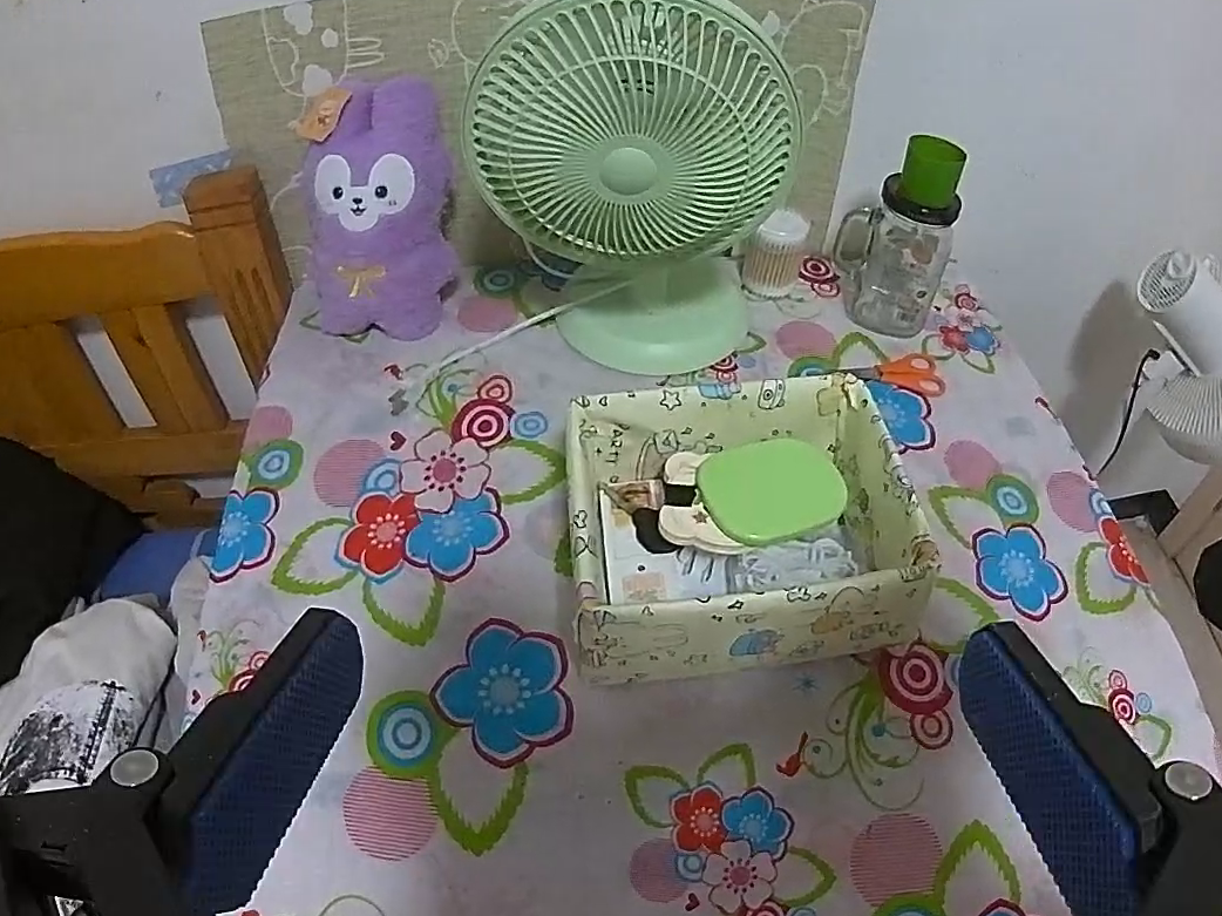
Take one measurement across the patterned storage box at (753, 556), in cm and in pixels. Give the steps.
True size ≈ 17.1 cm
Edge pixels: (737, 390), (764, 664)
Apparent size = √((764 − 737)² + (664 − 390)²) = 275 px
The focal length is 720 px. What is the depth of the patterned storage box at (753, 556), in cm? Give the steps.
Distance = focal length × true size ÷ apparent size = 720 × 17.1 ÷ 275 = 44.8 cm
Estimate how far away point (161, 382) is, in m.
0.679
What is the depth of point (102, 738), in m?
0.435
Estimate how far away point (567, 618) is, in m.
0.441
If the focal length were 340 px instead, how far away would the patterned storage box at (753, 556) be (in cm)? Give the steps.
Distance = focal length × true size ÷ apparent size = 340 × 17.1 ÷ 275 = 21.1 cm
